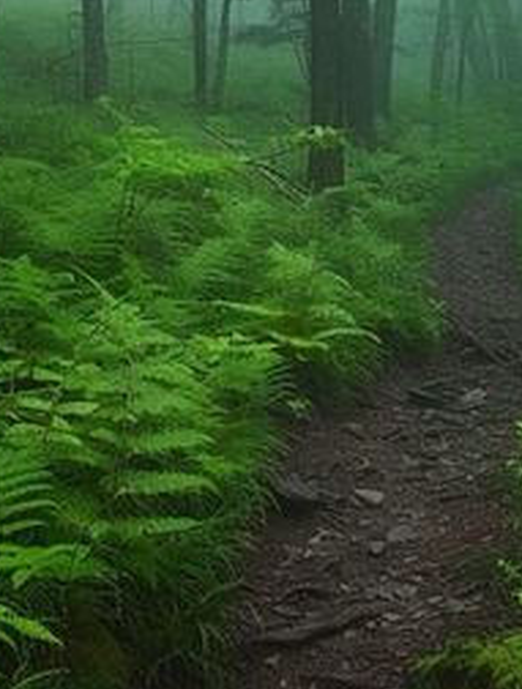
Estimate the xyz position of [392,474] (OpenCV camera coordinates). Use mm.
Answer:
(863, 818, 7050)

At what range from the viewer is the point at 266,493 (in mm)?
6094

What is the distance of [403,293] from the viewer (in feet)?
32.0

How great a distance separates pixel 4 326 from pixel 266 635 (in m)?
2.28

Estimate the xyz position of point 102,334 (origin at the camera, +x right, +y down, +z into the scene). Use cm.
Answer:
(-83, -7, 570)

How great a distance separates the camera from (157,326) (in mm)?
6805

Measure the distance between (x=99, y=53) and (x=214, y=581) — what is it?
46.9 feet

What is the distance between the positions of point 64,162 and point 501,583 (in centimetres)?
661

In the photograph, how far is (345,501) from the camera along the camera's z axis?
21.6 feet

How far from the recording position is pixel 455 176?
722 inches

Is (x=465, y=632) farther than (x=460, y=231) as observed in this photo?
No

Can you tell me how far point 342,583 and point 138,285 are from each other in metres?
2.48

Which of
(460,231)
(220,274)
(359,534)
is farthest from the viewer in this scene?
(460,231)

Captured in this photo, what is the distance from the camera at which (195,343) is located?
614 cm

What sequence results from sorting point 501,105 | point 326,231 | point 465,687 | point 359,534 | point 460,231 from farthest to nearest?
point 501,105 > point 460,231 > point 326,231 > point 359,534 > point 465,687

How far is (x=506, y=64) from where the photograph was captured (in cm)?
3190

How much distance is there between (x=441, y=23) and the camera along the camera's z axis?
27743 millimetres

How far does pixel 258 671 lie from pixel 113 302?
2.05m

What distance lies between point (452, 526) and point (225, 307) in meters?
2.33

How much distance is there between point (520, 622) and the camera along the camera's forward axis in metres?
4.77

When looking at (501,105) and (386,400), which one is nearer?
(386,400)

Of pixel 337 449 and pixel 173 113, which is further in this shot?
pixel 173 113

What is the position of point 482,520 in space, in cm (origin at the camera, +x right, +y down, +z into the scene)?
(126, 97, 613)
